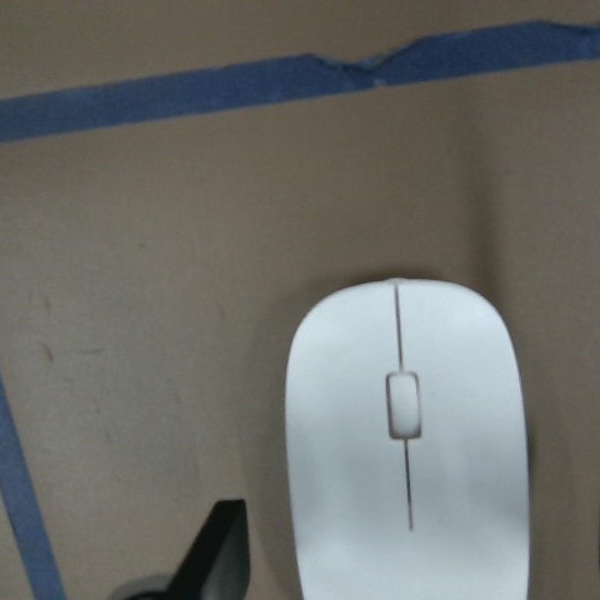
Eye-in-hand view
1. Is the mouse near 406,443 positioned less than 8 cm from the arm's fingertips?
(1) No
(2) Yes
(2)
